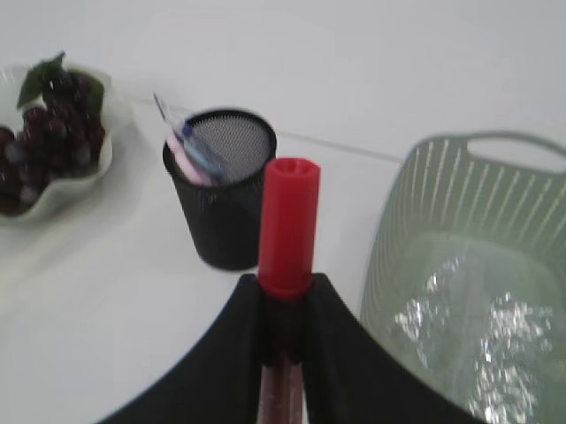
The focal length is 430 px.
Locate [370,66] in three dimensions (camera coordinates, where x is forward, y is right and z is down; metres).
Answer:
(0.539, 0.105, -0.160)

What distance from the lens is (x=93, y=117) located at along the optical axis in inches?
17.33

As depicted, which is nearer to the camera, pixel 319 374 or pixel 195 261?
pixel 319 374

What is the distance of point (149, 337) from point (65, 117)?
0.699 ft

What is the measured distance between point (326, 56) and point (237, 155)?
0.943ft

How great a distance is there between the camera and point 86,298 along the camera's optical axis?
358 millimetres

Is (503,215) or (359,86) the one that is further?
(359,86)

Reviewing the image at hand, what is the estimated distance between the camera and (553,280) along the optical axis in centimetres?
32.8

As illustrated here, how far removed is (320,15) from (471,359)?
1.661ft

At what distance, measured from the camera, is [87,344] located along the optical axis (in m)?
0.331

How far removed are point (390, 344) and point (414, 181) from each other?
12.1cm

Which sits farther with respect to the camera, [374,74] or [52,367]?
[374,74]

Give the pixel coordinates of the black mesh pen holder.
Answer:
(221,208)

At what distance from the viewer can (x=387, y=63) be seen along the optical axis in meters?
0.542

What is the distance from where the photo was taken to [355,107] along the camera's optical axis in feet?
1.611

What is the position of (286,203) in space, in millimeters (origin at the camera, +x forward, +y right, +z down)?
(98, 0, 2)

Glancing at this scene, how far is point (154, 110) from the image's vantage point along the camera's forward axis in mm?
515

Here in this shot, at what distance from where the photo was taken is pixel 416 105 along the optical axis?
48.5 cm
